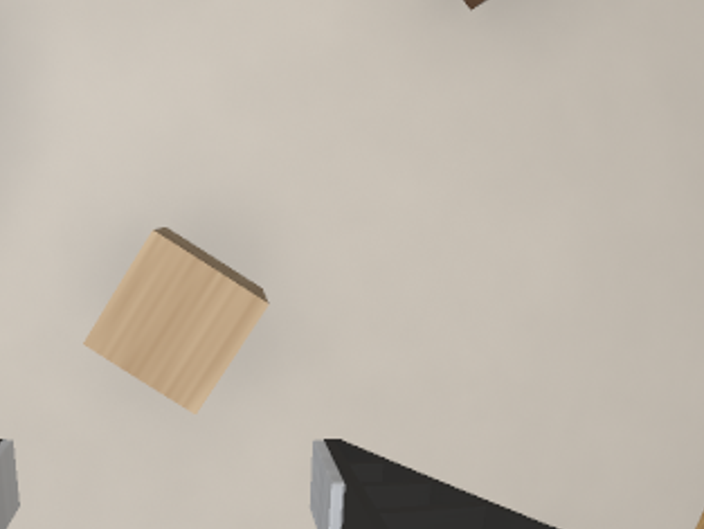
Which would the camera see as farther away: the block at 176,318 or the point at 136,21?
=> point at 136,21
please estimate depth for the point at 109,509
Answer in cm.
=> 22.0
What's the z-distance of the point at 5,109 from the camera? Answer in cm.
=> 20.3
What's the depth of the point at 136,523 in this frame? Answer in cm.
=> 22.2
